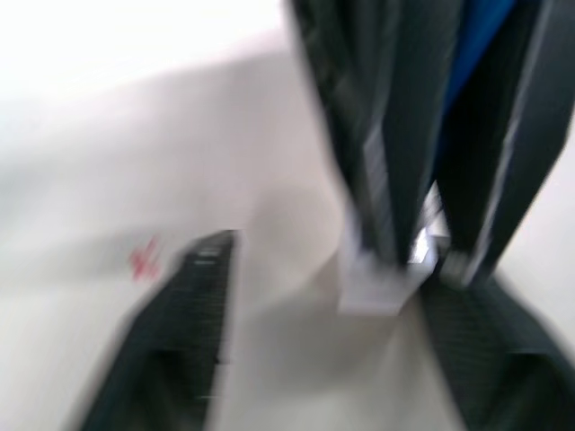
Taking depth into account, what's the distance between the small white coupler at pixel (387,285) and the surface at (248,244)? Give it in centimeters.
Estimated: 4.1 cm.
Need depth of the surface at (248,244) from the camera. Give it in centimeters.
Maybe 10.1 cm.
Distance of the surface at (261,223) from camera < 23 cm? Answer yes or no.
yes
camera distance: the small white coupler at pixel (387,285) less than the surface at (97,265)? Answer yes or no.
yes
